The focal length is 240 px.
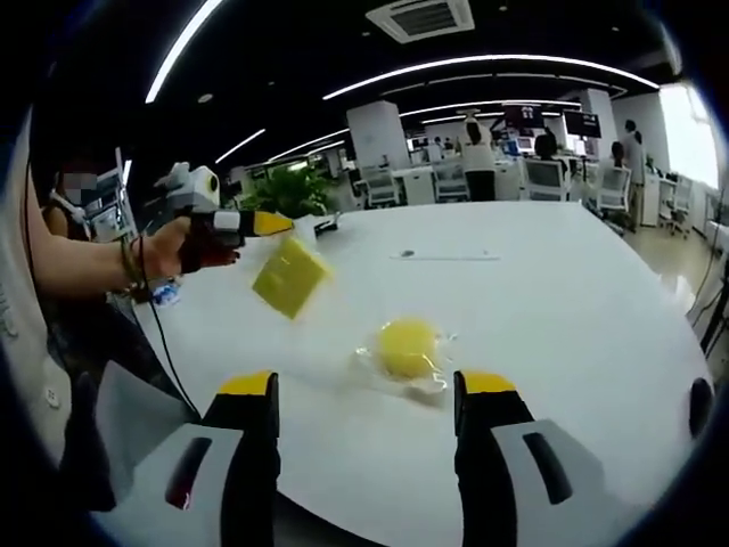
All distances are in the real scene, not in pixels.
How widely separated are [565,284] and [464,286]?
22.1cm

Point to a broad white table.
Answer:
(592,319)

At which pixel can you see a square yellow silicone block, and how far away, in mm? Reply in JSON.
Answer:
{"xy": [291, 277], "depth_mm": 287}

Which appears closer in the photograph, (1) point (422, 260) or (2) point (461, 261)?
(2) point (461, 261)

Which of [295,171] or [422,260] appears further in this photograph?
[295,171]

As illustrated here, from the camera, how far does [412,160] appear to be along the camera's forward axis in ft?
17.28

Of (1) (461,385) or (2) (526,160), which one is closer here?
(1) (461,385)

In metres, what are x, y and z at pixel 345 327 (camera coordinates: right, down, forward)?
(-0.037, 0.106, 0.426)

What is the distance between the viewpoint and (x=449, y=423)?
0.22m

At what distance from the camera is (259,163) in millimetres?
5247

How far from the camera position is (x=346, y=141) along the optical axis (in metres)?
5.21

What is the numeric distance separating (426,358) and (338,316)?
223 mm

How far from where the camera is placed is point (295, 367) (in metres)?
0.35

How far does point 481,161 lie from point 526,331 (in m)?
2.59

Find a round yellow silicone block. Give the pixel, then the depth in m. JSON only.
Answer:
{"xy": [408, 345], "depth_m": 0.298}

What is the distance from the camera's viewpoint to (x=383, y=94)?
450.4cm

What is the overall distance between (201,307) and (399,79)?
5424 mm

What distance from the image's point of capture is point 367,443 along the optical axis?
0.22m

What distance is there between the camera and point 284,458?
0.683ft

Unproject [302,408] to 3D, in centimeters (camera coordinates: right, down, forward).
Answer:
(-8.6, 18.8, 27.7)
